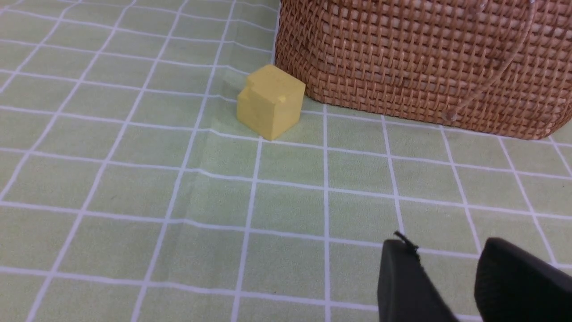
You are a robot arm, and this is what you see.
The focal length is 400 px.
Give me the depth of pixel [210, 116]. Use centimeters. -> Roughly 30.6 centimeters.
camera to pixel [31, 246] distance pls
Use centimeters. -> Roughly 21.7 centimeters.
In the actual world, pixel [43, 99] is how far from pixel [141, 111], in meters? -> Roughly 0.070 meters.
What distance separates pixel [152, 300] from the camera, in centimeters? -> Roughly 20.6 centimeters.
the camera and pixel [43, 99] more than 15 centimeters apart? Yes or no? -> Yes.
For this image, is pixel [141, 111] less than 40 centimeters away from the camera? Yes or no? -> Yes.
